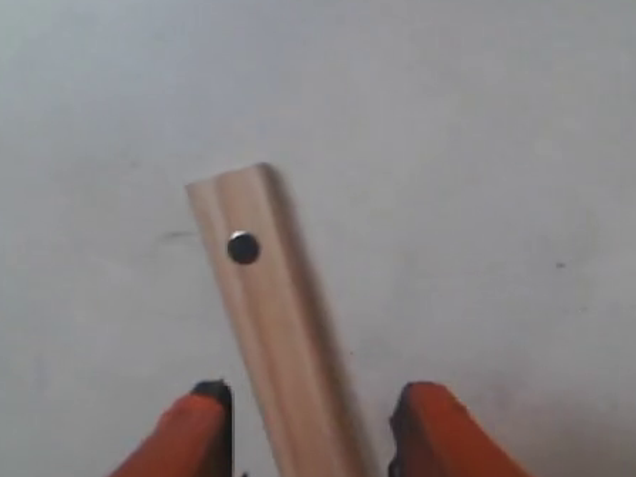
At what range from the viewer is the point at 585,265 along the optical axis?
0.509 feet

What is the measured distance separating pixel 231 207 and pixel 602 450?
0.101m

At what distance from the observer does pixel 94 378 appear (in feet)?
0.585

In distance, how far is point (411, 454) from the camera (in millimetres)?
106

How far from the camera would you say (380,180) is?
0.160 metres

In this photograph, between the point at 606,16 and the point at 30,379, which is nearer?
the point at 606,16

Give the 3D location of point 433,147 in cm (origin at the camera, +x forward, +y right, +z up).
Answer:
(15.7, 2.6, 2.0)

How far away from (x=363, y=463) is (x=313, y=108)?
85mm

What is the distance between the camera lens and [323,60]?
0.520 feet

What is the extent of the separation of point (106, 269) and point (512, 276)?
9.7 centimetres

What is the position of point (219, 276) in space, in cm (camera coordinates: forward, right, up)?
(16.3, -2.3, -0.9)

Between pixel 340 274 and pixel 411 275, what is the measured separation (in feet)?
0.054

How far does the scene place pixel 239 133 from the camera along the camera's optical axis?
164mm

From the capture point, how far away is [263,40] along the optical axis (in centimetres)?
16.0

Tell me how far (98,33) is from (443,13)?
79mm

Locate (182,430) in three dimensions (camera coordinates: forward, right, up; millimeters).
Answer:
(95, -18, -26)

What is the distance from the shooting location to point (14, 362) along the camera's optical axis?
0.181m

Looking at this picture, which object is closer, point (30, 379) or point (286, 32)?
point (286, 32)

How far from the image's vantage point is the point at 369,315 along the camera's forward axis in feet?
0.540

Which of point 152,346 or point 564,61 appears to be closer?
point 564,61

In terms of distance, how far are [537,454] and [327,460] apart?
49 millimetres
